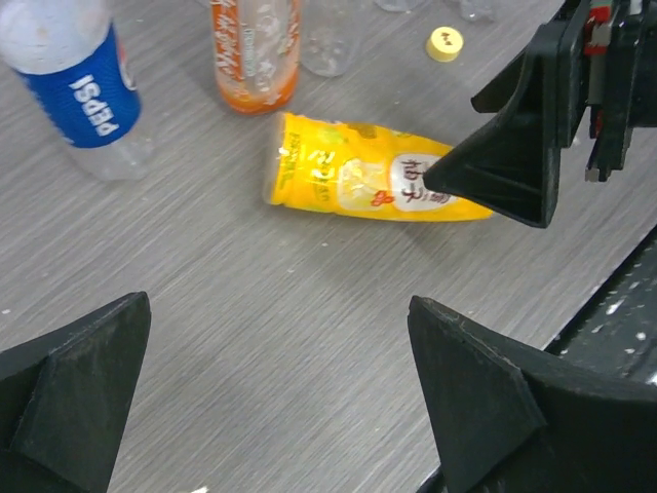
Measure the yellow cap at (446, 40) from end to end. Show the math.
True span ≈ 3.3 cm
Opposite edges: (435, 59), (453, 29)
Apparent span = sqrt((453 - 435)^2 + (59 - 29)^2) = 35 px
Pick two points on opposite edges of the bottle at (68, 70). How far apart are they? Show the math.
True span ≈ 5.5 cm
Opposite edges: (35, 97), (115, 35)
Apparent span = sqrt((115 - 35)^2 + (97 - 35)^2) = 101 px
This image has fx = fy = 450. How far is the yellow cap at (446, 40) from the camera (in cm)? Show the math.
Distance = focal length * true span / apparent span = 450 * 3.3 / 35 = 42.4 cm
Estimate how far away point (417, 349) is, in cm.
13.9
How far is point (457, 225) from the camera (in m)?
0.363
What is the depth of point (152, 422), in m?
0.306
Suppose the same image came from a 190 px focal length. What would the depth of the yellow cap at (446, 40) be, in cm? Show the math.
Distance = focal length * true span / apparent span = 190 * 3.3 / 35 = 17.9 cm
